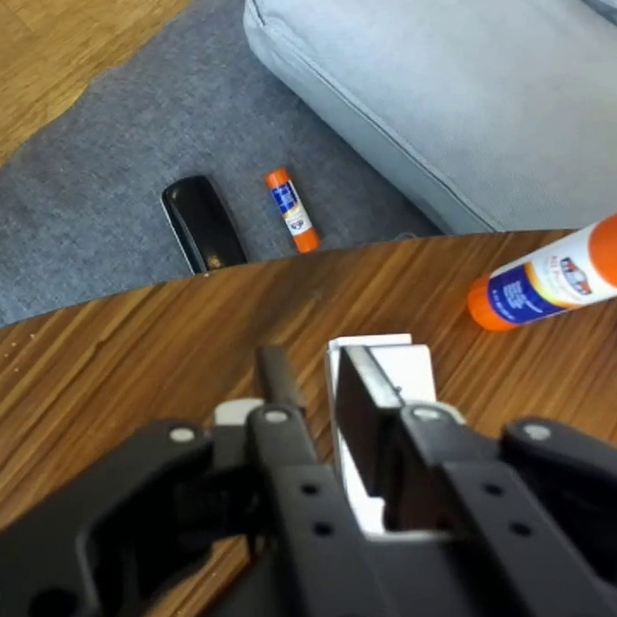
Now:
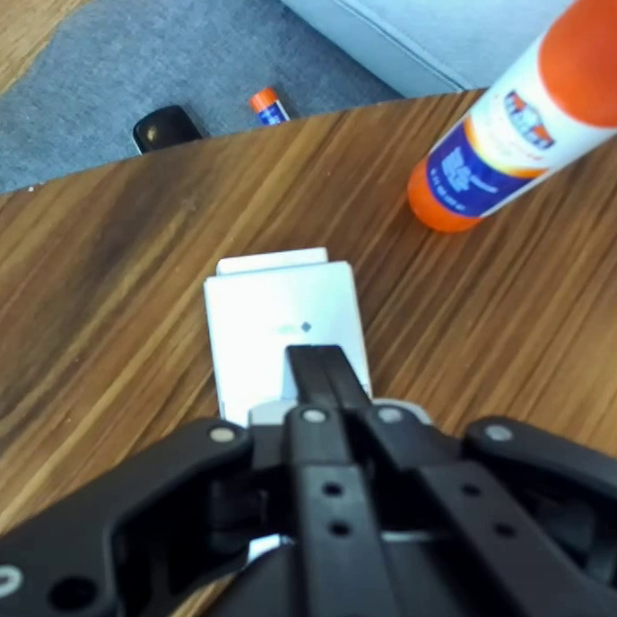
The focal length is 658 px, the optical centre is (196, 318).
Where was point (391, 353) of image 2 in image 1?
hidden
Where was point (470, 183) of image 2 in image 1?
[524, 304]
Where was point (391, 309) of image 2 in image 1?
[454, 381]
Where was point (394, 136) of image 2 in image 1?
[458, 259]
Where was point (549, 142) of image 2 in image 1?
[588, 291]
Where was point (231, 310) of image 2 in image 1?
hidden
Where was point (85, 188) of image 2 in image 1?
[244, 277]
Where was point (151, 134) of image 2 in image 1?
[174, 195]
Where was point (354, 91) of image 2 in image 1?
[352, 176]
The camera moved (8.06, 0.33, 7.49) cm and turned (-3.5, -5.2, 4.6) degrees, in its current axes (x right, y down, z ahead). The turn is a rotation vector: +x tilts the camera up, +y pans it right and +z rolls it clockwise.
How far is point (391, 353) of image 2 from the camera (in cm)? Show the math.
Same point in image 1: hidden, so can't triangulate
Depth by eye ≈ 20.3 cm
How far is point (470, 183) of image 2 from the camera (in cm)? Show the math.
Same point in image 1: (524, 304)
Lens distortion: small
Corrected for the turn = (524, 304) rotated by (3.5, 5.2, -4.6) degrees = (600, 232)
Disparity in x = 600 - 470 = 130 px
Pixels from centre = 600 - 196 = 404 px
Depth = (focal length × move right - pixels from centre × move ahead) / disparity = (658 × 8.06 - 404 × 7.49) / 130 = (5303.48 - 3025.96) / 130 = 2277.52 / 130 = 17.5 cm
